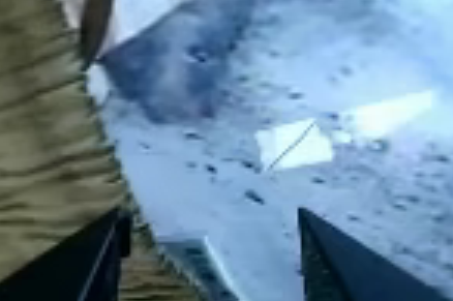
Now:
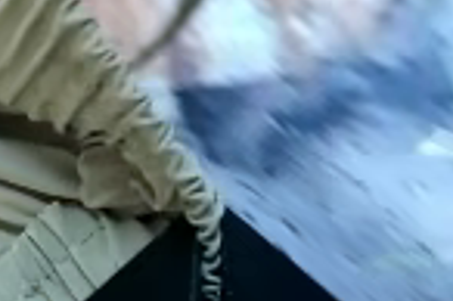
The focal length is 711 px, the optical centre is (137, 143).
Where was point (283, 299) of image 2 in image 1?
on the gripper
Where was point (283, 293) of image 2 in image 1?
on the gripper
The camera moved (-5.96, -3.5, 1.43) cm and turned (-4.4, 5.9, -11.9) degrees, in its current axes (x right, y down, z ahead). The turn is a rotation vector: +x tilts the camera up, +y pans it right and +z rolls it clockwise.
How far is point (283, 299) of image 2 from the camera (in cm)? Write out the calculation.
Same point in image 1: it moves with the camera, so can't triangulate
Estimated depth ≈ 11.7 cm
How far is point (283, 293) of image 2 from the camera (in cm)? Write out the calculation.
Same point in image 1: it moves with the camera, so can't triangulate
Estimated depth ≈ 11.9 cm
